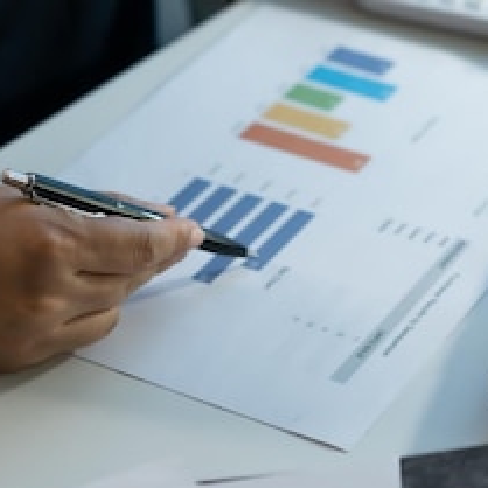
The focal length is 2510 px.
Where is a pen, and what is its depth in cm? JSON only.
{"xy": [106, 206], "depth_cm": 103.1}
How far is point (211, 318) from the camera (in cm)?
104.8
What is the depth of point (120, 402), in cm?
100.5
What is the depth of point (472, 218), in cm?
110.8
